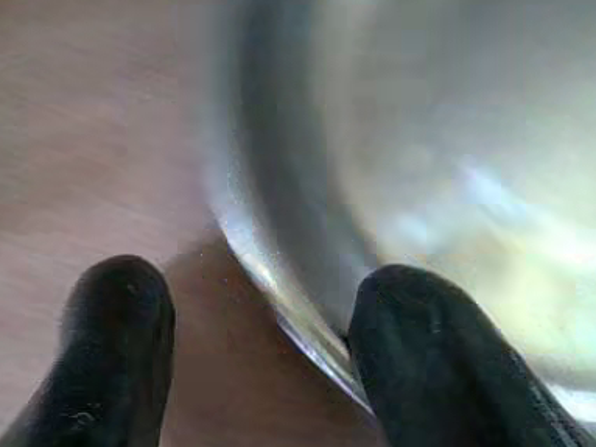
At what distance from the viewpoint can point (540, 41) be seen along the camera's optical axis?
14.3cm

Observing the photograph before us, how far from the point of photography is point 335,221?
125mm

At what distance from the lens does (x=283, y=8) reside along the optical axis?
140 mm

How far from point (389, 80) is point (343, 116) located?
14mm

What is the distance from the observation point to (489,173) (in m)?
0.135

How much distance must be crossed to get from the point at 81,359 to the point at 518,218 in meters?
0.094

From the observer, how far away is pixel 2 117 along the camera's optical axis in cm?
12.6

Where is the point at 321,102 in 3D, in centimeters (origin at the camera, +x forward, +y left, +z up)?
(13.4, -0.5, 2.5)

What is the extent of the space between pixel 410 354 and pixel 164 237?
58 mm

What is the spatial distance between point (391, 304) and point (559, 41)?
0.085m

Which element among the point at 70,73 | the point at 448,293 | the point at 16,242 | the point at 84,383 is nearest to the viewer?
the point at 84,383

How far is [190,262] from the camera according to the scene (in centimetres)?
11.8

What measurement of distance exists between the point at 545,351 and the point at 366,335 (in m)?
0.043

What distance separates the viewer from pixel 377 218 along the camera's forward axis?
5.00 inches

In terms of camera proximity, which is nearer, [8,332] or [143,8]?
[8,332]

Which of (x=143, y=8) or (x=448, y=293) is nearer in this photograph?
(x=448, y=293)

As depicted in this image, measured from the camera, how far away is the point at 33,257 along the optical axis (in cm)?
11.1

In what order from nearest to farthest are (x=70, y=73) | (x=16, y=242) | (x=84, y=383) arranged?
(x=84, y=383) → (x=16, y=242) → (x=70, y=73)

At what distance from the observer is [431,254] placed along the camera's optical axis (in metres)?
0.124

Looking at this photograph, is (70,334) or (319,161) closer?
(70,334)

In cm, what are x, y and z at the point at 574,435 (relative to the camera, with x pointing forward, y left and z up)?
(6.5, -2.8, -2.2)

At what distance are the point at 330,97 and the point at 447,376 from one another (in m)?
0.077

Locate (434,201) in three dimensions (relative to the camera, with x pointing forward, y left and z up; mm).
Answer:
(131, -27, 4)
